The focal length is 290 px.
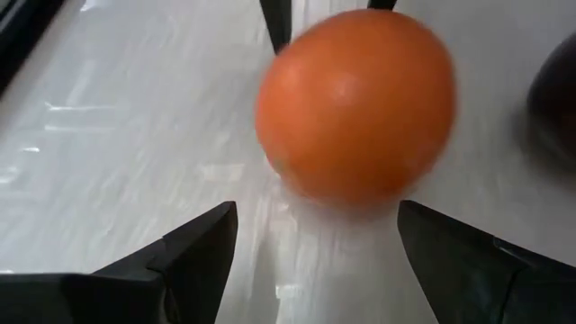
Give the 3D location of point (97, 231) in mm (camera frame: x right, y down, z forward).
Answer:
(-97, 34, 145)

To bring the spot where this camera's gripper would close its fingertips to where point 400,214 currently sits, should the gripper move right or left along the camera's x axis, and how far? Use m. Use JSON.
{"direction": "right", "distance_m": 0.030}

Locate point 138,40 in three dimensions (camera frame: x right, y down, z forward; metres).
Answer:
(-0.107, -0.087, 0.203)

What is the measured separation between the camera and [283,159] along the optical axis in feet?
0.34

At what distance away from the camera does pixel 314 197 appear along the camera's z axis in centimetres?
11.1

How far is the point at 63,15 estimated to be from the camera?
0.23 meters

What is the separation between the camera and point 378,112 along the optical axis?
0.09 metres

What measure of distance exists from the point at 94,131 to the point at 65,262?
0.07 meters

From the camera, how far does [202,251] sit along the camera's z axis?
75mm

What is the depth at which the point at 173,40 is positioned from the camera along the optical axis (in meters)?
0.20

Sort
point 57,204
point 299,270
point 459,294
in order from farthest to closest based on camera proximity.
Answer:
point 57,204, point 299,270, point 459,294

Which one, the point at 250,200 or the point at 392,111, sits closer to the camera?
the point at 392,111

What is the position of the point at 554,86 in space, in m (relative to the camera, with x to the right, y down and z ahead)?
(0.108, -0.032, 0.118)

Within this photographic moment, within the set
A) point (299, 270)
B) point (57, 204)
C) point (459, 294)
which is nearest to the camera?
point (459, 294)

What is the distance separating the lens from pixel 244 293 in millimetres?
126

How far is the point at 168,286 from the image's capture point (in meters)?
0.06

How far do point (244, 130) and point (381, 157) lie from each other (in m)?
0.09

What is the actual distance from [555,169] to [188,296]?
6.51 inches

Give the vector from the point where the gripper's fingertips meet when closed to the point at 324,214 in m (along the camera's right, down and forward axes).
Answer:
(0.006, 0.004, 0.028)

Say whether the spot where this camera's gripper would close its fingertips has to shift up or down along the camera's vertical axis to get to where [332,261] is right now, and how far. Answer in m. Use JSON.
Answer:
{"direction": "down", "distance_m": 0.024}

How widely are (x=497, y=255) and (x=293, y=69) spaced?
3.05 inches

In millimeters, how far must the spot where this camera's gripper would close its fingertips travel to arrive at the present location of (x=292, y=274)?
35

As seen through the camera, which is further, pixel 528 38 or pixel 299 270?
pixel 528 38

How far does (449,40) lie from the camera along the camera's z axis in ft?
0.57

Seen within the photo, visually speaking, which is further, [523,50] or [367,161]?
[523,50]

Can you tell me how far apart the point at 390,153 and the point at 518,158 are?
0.09 metres

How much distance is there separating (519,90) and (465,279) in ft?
0.44
